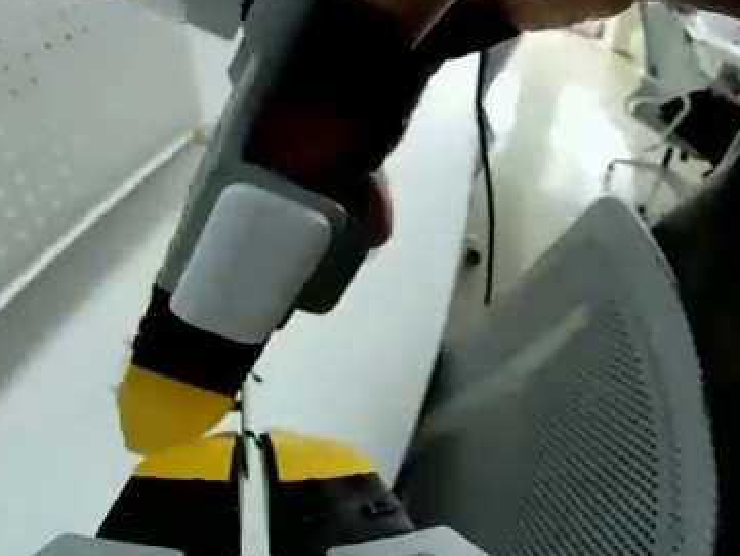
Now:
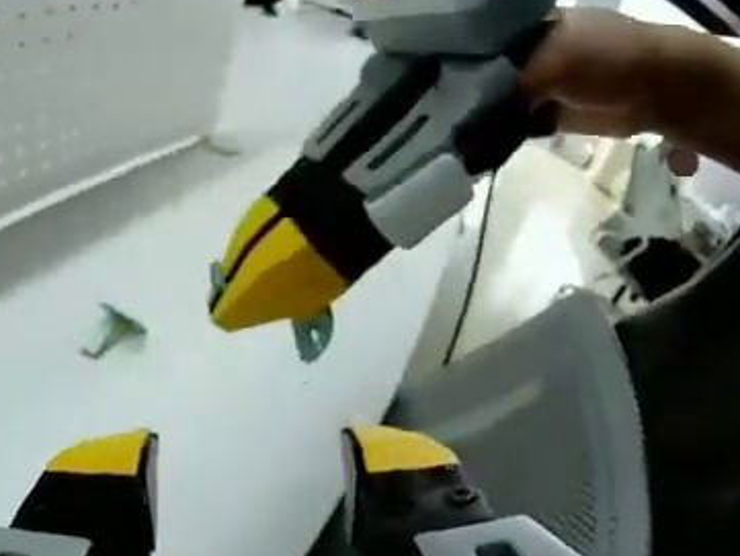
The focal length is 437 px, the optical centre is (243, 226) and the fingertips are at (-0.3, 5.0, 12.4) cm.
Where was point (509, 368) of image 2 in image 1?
[547, 299]
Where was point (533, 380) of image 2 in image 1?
[580, 305]
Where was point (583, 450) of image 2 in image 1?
[637, 384]
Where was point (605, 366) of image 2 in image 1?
[646, 284]
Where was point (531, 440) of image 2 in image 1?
[584, 379]
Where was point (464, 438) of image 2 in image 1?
[520, 381]
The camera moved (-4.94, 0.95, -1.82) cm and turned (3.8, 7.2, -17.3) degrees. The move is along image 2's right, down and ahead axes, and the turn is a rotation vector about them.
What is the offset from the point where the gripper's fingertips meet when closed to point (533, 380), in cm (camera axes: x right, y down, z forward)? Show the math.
Same point in image 1: (580, 305)
Lens distortion: too large to triangulate
Estimated depth ≈ 21.8 cm
Right of the camera ≈ 18.3 cm
Down from the camera ≈ 9.7 cm
Offset = (right, down, depth) - fingertips = (18.3, 9.7, 21.8) - (-0.3, 5.0, 12.4) = (18.6, 4.7, 9.4) cm
Between the fingers? no
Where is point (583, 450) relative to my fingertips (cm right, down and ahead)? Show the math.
Same point in image 1: (637, 384)
Lens distortion: too large to triangulate
Estimated depth ≈ 15.8 cm
Right of the camera ≈ 18.3 cm
Down from the camera ≈ 12.1 cm
Offset = (right, down, depth) - fingertips = (18.3, 12.1, 15.8) - (-0.3, 5.0, 12.4) = (18.6, 7.1, 3.4) cm
Between the fingers? no
